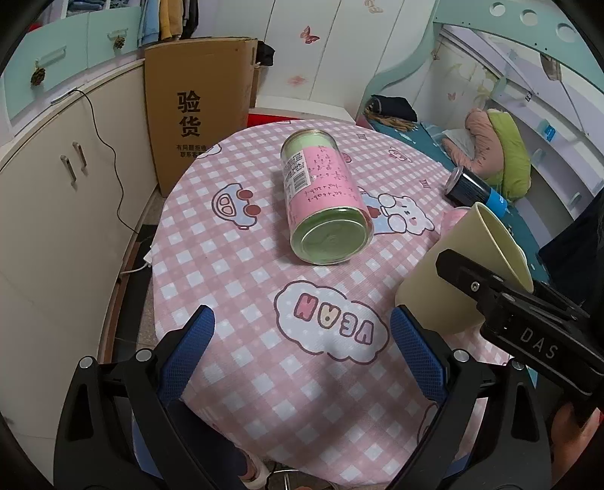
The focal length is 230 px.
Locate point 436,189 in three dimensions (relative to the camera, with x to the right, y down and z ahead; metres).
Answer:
(0.235, -0.093, 0.353)

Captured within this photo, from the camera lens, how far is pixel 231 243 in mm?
200

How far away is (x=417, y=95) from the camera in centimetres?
137.2

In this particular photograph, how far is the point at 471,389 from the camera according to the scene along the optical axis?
0.152 feet

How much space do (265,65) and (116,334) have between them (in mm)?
1591

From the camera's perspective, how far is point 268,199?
24.6 centimetres

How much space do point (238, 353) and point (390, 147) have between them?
44.5cm

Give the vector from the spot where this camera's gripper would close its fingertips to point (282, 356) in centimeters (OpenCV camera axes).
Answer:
(-1.4, 4.6, 1.9)

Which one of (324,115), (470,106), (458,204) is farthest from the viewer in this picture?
(470,106)

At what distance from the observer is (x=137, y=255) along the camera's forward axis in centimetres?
89.5

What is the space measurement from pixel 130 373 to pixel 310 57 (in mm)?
1698

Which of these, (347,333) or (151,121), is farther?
(151,121)

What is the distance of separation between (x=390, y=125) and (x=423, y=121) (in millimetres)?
542

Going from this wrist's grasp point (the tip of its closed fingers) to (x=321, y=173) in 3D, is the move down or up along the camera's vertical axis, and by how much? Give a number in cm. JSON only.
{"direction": "up", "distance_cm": 9.0}

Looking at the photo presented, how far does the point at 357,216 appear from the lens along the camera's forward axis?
0.165m

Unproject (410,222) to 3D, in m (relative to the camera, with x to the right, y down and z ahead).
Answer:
(0.138, -0.026, 0.274)

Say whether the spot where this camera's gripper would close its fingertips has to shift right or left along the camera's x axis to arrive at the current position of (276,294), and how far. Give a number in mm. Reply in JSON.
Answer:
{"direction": "left", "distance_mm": 20}

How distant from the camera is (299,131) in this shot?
0.233 m

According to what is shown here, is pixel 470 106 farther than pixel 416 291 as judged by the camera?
Yes

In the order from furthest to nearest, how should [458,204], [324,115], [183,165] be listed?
[324,115]
[183,165]
[458,204]

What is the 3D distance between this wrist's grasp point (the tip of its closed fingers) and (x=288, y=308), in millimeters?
47

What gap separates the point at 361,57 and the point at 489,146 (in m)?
1.031

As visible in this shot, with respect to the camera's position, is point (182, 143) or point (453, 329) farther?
point (182, 143)

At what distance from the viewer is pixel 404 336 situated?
9.2 centimetres

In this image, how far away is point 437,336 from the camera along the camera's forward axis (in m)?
0.078

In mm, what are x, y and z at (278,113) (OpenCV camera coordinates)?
(-138, -745, 1191)

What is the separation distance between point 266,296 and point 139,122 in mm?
1025
